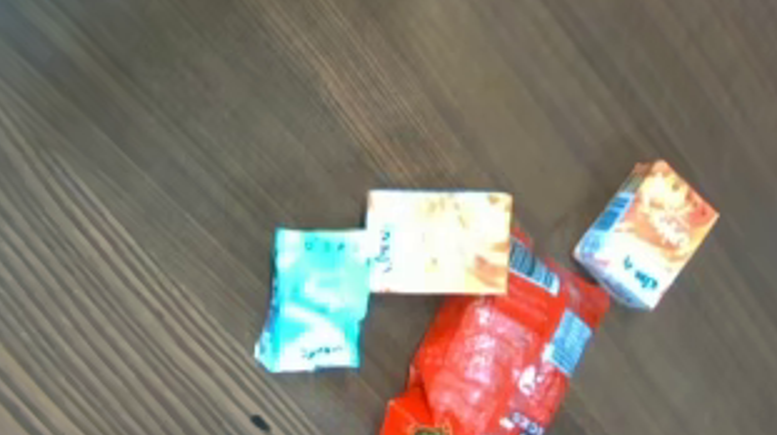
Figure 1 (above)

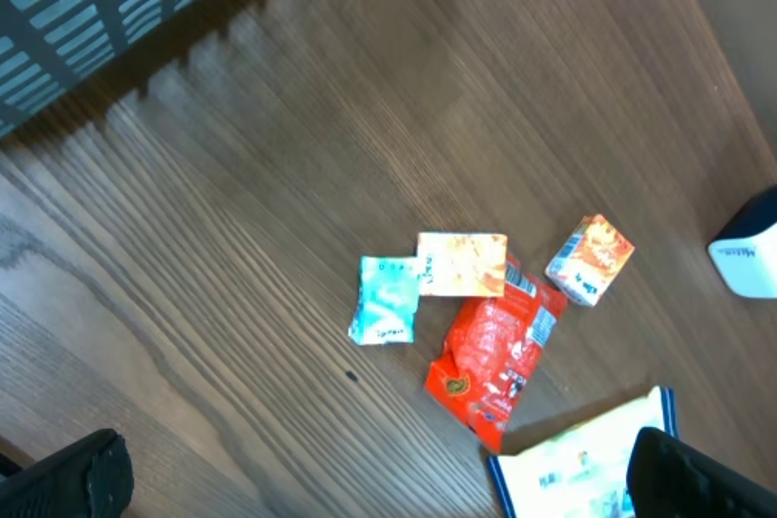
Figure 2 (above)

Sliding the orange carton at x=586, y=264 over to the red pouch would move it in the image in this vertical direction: down.
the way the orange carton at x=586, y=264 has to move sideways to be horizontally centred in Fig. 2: left.
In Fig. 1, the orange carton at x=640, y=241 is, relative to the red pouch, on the right.
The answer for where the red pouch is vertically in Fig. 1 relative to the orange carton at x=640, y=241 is down.
